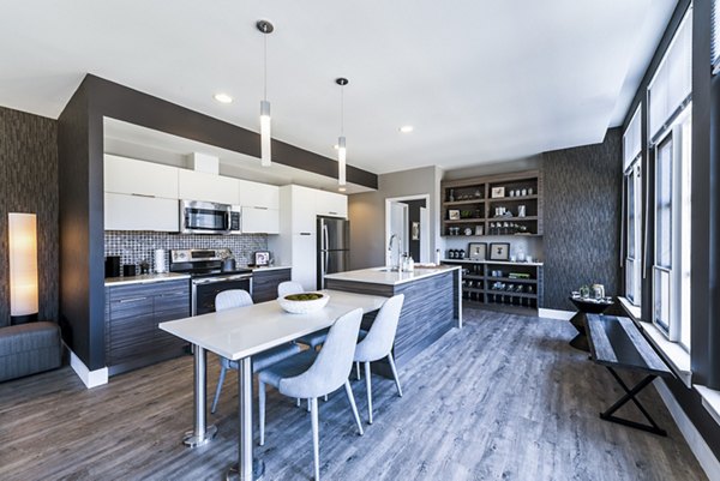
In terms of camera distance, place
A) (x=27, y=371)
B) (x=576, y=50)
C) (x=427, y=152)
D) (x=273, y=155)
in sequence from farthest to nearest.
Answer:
(x=427, y=152), (x=273, y=155), (x=27, y=371), (x=576, y=50)

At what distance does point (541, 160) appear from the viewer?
5172mm

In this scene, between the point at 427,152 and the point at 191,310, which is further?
the point at 427,152

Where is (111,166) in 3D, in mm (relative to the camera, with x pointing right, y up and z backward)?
(-2491, 744, -3066)

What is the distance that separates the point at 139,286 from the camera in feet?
9.89

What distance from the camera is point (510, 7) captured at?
6.23 feet

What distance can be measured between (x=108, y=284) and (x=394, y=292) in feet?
8.60

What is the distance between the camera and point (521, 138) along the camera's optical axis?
4.36 metres

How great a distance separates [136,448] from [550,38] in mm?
3893

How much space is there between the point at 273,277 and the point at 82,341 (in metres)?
2.15

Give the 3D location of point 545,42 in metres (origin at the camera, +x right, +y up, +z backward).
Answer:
(1.35, 1.44, -2.23)

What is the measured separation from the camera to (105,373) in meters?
2.76

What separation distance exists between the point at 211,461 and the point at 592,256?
17.6 ft

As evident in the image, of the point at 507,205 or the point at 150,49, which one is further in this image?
the point at 507,205

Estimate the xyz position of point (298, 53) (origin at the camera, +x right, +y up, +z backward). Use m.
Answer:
(-0.47, 1.41, -2.31)

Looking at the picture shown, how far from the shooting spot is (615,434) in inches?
80.5

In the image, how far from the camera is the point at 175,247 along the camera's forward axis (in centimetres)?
396

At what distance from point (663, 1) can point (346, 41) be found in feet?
7.21

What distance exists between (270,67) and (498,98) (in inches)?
87.8

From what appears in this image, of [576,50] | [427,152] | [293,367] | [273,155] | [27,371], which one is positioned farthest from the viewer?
[427,152]

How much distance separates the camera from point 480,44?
2.25 m

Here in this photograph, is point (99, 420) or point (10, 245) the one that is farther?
point (10, 245)

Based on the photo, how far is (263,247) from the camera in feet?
16.7
